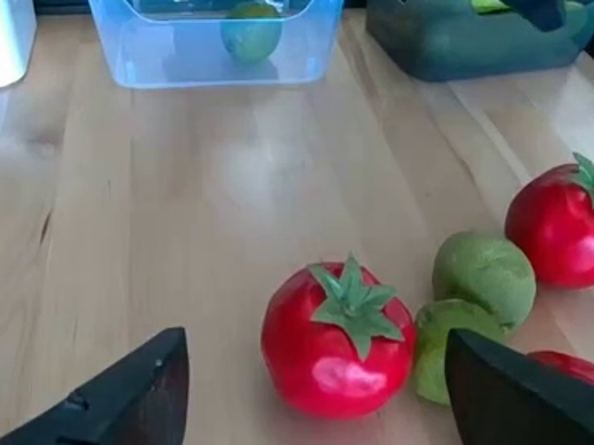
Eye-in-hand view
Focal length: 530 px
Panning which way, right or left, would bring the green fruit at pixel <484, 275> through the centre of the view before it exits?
Right

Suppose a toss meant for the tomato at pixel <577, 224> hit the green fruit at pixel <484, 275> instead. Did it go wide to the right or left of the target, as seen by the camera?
Left

